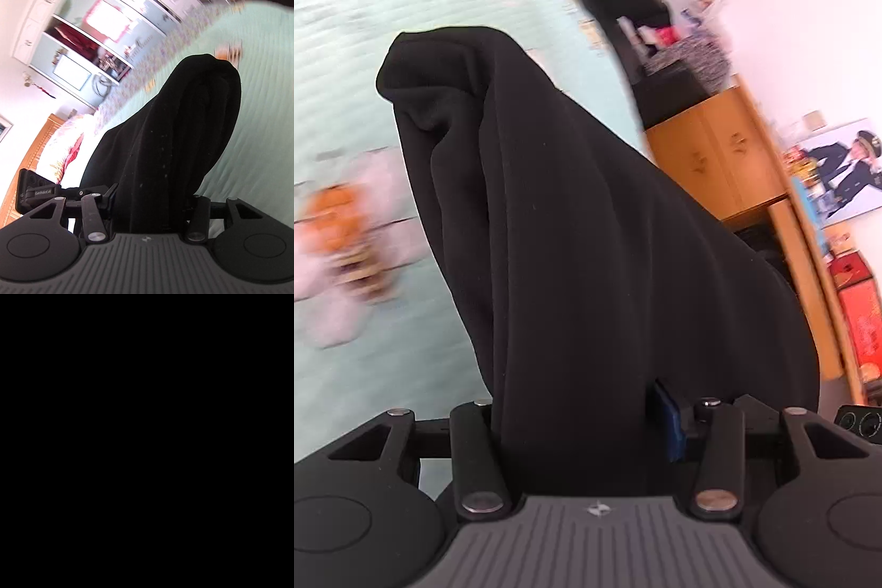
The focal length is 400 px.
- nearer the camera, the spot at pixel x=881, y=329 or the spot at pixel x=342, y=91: The spot at pixel x=342, y=91.
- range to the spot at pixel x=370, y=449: 0.081 m.
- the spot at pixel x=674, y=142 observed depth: 1.207 m.
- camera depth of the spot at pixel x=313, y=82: 0.198 m.
